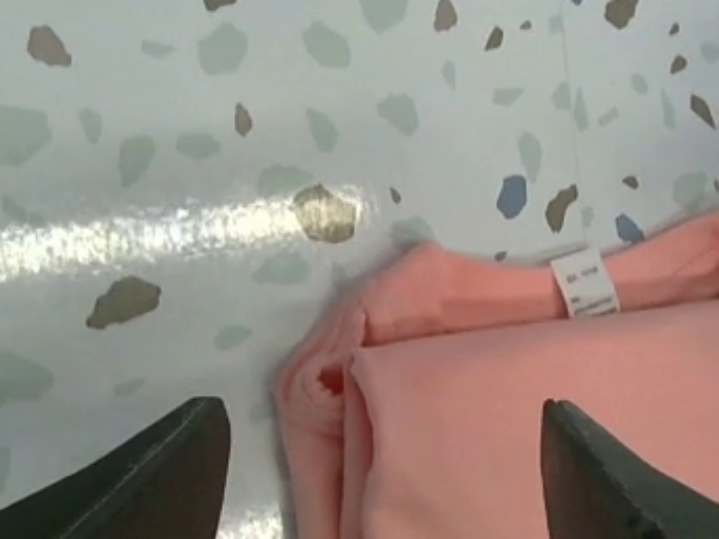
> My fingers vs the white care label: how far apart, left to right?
right 6.4 centimeters
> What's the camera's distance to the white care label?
28.5 centimeters
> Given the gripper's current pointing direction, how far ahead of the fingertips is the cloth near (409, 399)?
4.0 centimeters
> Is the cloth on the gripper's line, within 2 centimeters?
no
